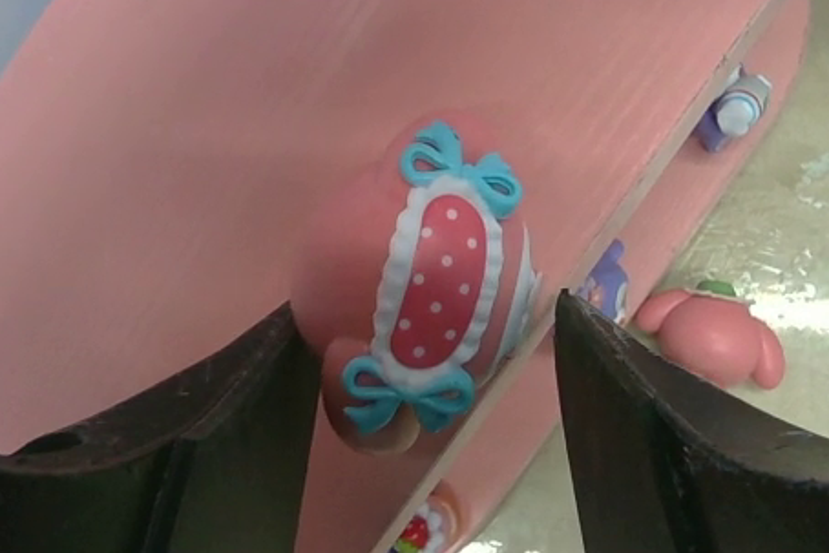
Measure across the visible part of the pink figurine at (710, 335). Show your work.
Actual size ~ 5.1 cm
Edge pixels: (668, 290), (756, 383)
Size in pixels = sqrt((756 - 668)**2 + (383 - 290)**2) = 128 px
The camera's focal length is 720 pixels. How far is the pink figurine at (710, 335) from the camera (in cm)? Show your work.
Depth = focal length * actual size / size in pixels = 720 * 5.1 / 128 = 28.7 cm
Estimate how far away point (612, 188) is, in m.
0.15
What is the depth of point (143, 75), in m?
0.20
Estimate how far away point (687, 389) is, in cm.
9.3
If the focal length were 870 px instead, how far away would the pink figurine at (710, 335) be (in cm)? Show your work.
Depth = focal length * actual size / size in pixels = 870 * 5.1 / 128 = 34.7 cm
